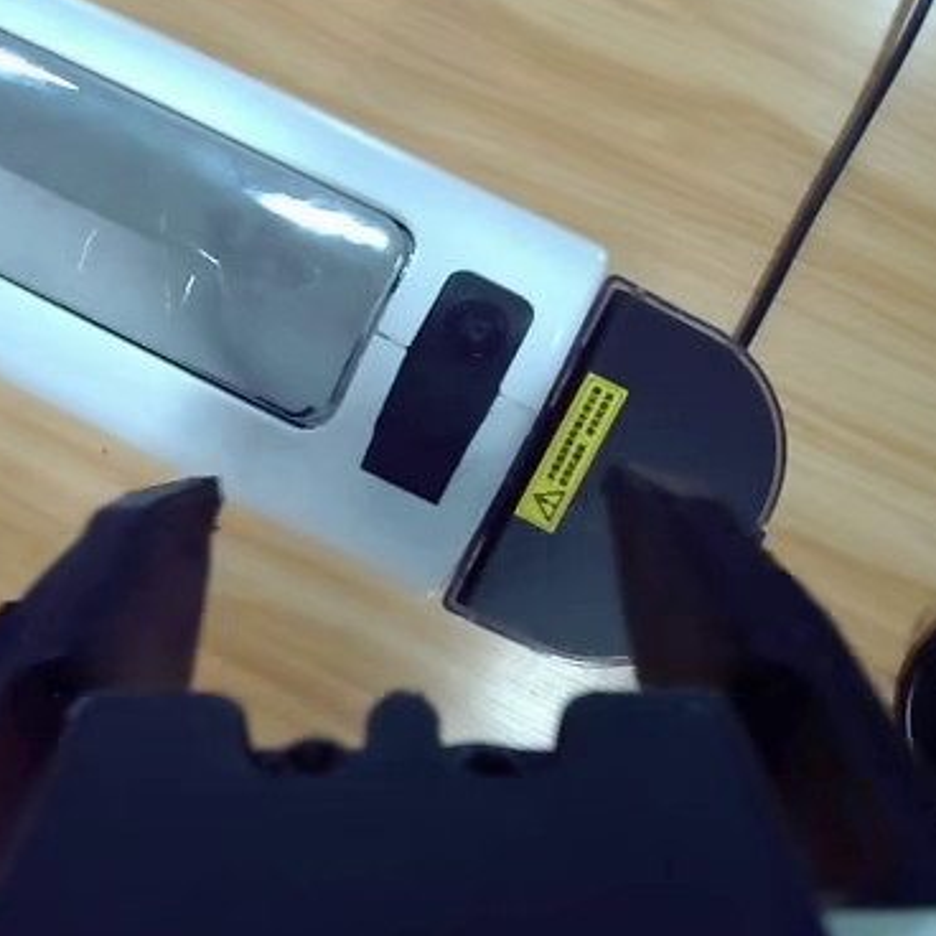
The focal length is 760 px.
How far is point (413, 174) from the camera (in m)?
0.176
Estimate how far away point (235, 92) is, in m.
0.177
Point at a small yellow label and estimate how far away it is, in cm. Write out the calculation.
Position in the image: (601, 398)
Edges: (532, 525), (610, 379)
Apparent span = sqrt((610 - 532)**2 + (525 - 379)**2) = 166 px
True span ~ 4.6 cm
Distance = focal length * true span / apparent span = 760 * 4.6 / 166 = 21.1 cm
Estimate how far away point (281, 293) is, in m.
0.161
